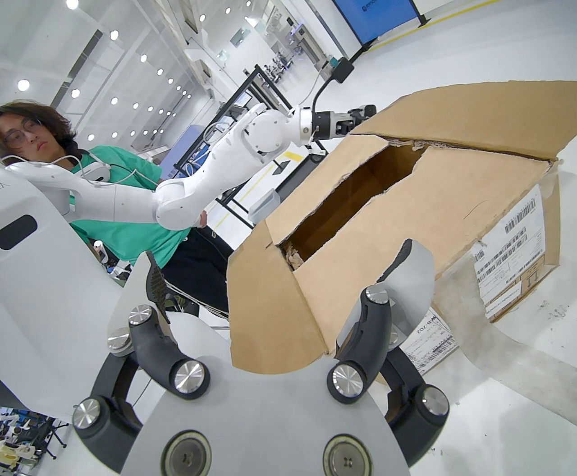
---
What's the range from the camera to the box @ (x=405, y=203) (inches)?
8.6

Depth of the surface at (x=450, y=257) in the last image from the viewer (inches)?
6.3

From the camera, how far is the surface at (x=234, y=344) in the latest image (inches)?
10.4

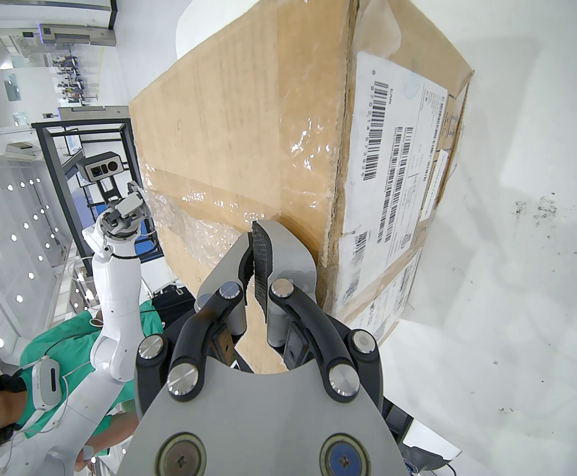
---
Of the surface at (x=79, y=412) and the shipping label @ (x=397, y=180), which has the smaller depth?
shipping label @ (x=397, y=180)

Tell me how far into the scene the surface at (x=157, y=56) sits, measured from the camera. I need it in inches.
88.8

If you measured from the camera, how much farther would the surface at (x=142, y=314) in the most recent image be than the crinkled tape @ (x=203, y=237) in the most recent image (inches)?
25.4

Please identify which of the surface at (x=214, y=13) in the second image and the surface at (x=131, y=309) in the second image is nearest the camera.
surface at (x=214, y=13) in the second image

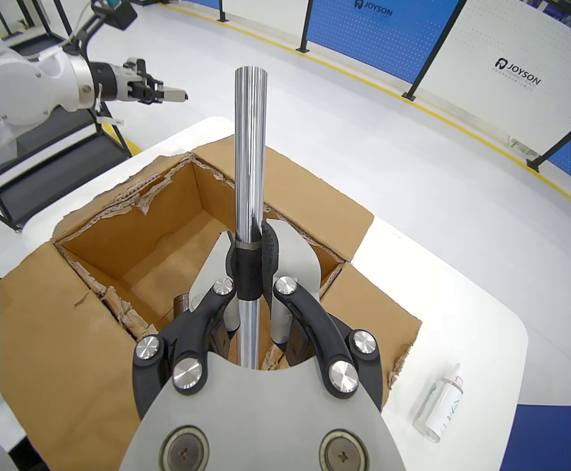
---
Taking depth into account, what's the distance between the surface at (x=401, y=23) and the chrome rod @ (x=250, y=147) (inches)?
114.9

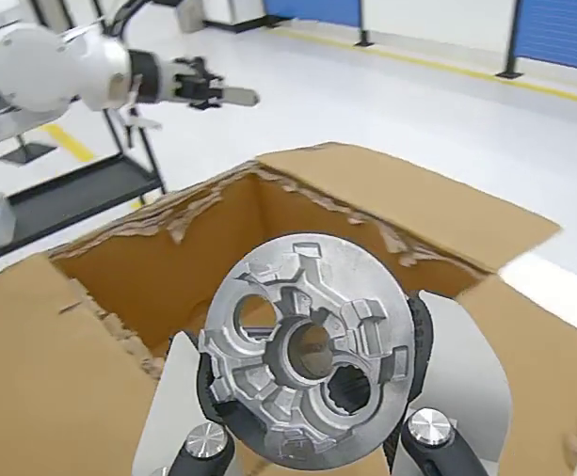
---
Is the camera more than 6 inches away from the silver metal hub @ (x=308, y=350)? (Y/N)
N

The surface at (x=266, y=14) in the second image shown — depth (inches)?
2.9

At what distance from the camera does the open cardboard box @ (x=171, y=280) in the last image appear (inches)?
20.1

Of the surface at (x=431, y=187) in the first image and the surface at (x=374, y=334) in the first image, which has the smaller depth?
surface at (x=374, y=334) in the first image

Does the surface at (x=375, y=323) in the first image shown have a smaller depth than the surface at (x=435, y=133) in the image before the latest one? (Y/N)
Y

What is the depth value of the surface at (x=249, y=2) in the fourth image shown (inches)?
196.1

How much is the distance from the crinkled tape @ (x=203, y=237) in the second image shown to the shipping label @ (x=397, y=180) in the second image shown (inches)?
6.1

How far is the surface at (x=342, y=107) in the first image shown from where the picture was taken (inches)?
116.2

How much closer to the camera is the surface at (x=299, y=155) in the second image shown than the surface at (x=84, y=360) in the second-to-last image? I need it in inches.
4.4

